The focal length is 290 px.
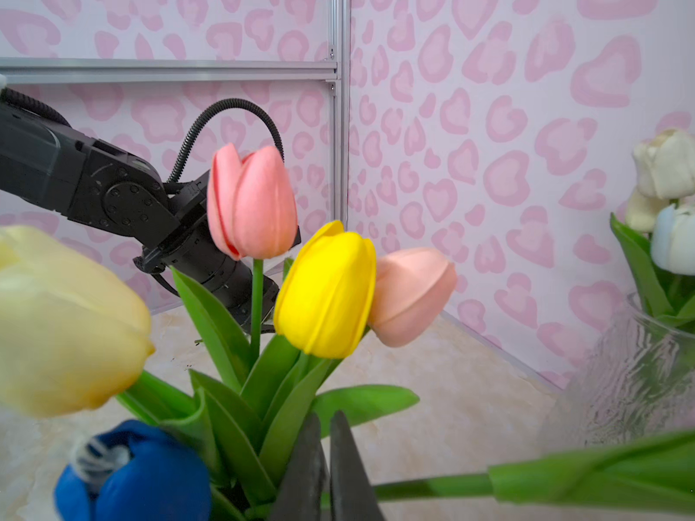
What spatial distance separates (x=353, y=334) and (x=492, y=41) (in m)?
0.484

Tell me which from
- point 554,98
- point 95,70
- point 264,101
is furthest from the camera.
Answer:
point 264,101

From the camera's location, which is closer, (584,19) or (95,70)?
(584,19)

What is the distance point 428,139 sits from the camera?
1.765 ft

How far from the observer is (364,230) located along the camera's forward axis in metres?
0.756

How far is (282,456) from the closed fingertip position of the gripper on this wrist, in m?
0.038

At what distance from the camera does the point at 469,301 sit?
21.72 inches

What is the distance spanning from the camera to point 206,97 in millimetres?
537

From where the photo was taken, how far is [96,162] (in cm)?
21.2

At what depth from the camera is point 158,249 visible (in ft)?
0.872

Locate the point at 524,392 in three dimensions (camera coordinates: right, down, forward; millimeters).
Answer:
(245, 173, 430)

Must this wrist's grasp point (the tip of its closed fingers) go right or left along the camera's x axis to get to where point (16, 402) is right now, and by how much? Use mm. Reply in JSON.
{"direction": "left", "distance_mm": 68}

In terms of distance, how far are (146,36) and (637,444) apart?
681mm

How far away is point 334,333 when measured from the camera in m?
0.096

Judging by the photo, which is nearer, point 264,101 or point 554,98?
point 554,98

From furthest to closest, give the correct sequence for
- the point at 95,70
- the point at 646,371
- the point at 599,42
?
1. the point at 95,70
2. the point at 599,42
3. the point at 646,371

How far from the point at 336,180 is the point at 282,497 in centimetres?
73.4

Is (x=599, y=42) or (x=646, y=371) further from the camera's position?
(x=599, y=42)

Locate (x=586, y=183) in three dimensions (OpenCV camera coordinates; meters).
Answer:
(0.285, -0.087, 0.377)

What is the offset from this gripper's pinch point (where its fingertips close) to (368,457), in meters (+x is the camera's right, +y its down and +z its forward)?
(0.032, 0.166, 0.251)

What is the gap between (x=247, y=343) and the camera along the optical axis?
139 millimetres

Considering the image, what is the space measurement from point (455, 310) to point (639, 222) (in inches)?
13.62

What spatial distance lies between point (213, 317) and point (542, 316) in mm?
481

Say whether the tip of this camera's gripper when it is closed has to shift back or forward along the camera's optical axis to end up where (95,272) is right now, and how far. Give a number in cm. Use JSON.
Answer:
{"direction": "back", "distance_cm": 2.1}

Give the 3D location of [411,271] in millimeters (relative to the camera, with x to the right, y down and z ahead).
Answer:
(25, 4, 118)

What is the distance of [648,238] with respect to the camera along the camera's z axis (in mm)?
265
